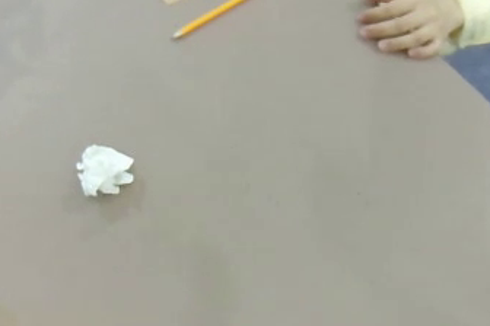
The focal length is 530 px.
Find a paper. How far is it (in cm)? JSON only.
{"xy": [105, 166], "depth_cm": 49.5}
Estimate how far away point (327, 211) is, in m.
0.521
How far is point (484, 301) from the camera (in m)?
0.494
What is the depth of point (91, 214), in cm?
51.1
